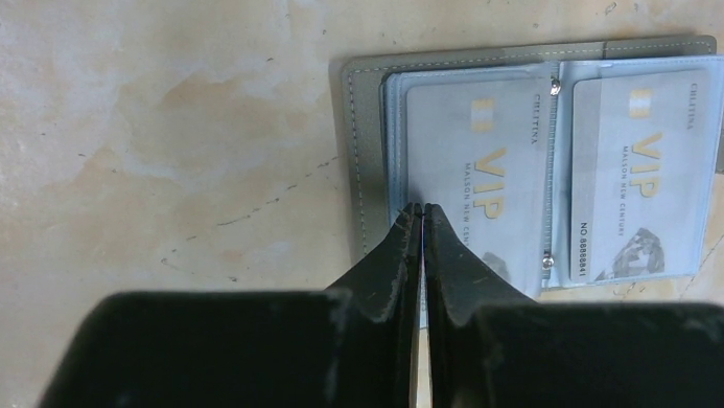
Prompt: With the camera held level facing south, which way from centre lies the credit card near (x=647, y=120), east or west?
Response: west

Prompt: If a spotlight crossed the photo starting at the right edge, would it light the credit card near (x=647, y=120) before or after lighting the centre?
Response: before

